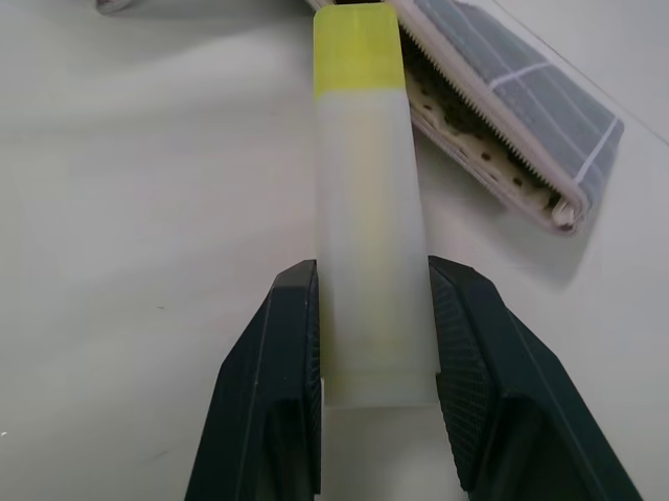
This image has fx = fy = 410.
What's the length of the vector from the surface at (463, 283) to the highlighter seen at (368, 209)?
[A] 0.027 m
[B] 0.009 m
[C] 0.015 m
A
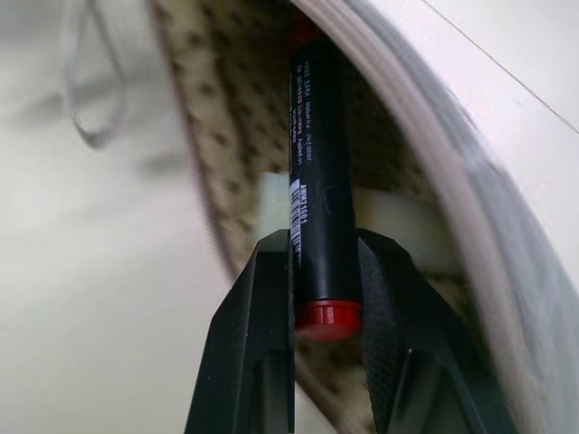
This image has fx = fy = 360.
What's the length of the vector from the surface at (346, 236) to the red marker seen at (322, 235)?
0.006 m
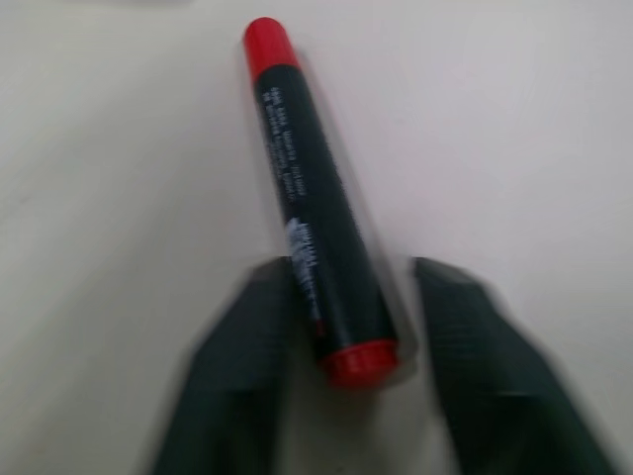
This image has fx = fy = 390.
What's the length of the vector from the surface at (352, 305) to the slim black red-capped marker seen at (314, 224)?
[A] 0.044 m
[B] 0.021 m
B
